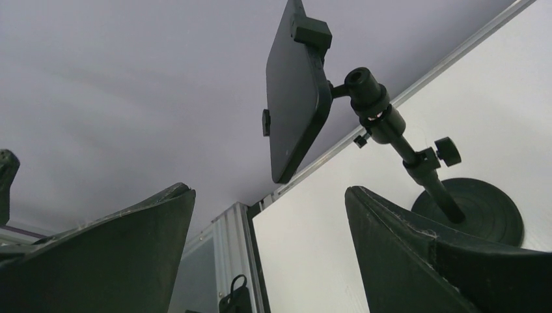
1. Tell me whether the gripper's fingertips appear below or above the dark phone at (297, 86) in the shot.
In the shot, the gripper's fingertips are below the dark phone at (297, 86).
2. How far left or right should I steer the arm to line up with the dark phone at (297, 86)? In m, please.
The left-right offset of the dark phone at (297, 86) with respect to the end effector is 0.016 m right.
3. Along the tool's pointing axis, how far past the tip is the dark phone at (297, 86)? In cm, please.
Moving straight along its axis, the tool tip reaches the level of the dark phone at (297, 86) after 5.0 cm.
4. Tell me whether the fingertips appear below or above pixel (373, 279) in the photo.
The fingertips appear above pixel (373, 279) in the photo.
